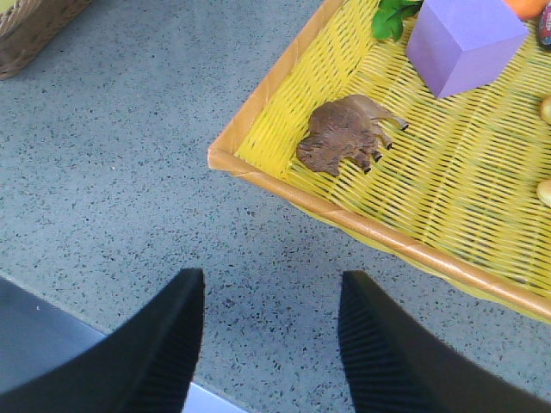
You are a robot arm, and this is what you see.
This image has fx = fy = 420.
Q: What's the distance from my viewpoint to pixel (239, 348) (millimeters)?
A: Around 268 mm.
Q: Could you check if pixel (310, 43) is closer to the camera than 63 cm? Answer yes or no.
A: Yes.
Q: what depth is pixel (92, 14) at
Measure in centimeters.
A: Around 41.1 cm.
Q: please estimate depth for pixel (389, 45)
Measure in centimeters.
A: Around 39.8 cm.
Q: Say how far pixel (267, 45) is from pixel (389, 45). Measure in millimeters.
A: Around 114 mm.
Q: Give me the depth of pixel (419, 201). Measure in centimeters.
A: Around 31.3 cm.
